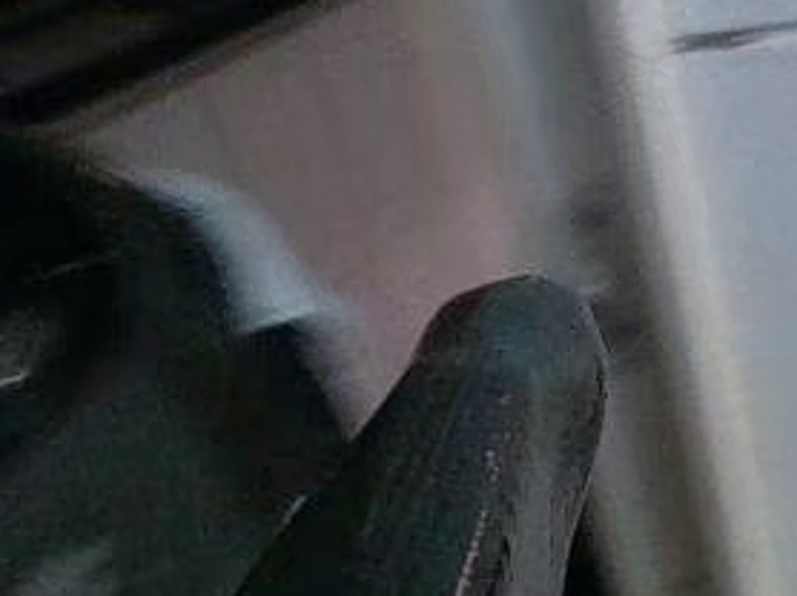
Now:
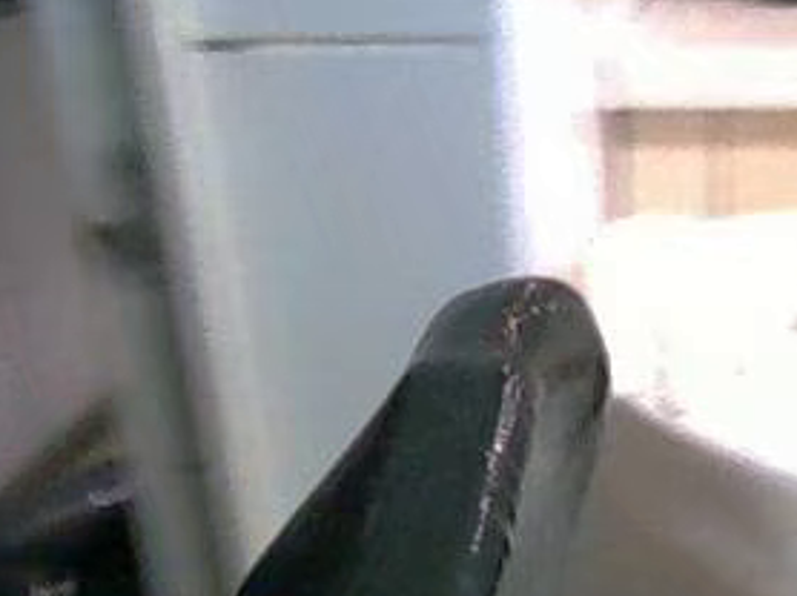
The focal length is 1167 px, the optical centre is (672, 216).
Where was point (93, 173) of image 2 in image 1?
[548, 227]
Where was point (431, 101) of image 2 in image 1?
out of view
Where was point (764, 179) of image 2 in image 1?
out of view
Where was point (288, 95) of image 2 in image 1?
out of view
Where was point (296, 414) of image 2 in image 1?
out of view
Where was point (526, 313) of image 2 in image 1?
on the gripper
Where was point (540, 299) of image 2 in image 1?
on the gripper
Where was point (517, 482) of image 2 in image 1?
on the gripper
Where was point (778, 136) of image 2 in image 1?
out of view
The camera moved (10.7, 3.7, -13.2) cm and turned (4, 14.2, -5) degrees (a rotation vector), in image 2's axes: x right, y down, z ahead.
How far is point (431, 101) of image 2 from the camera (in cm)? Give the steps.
In image 1: out of view, so can't triangulate
Estimated depth ~ 44.6 cm
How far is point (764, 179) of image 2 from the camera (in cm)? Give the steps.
In image 1: out of view, so can't triangulate
Estimated depth ~ 70.2 cm
